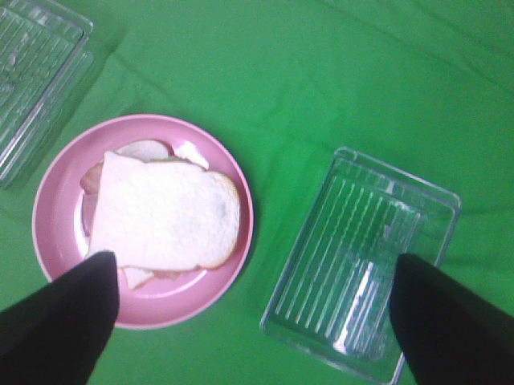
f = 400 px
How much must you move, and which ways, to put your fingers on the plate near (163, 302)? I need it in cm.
left by 8.7, down by 18.2, forward by 22.5
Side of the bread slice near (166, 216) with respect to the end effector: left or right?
left
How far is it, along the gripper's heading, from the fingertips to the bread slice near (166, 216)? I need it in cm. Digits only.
22.3
